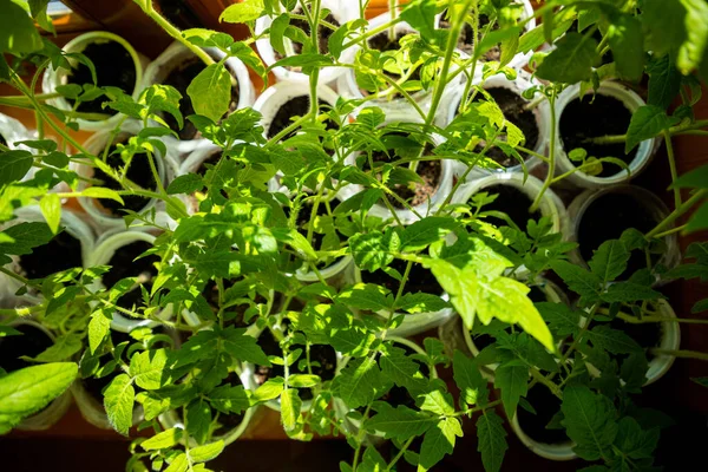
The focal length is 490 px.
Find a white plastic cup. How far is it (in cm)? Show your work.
Position in the image: (182, 57)
Opposite edges: (144, 78), (255, 91)
Size in the image = √((255 - 144)² + (91 - 78)²) = 112 px
True size ≈ 7.5 cm
Depth = focal length · true size / size in the image = 490 · 7.5 / 112 = 32.8 cm
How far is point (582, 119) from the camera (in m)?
0.324
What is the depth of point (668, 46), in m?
0.132
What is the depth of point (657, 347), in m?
0.308
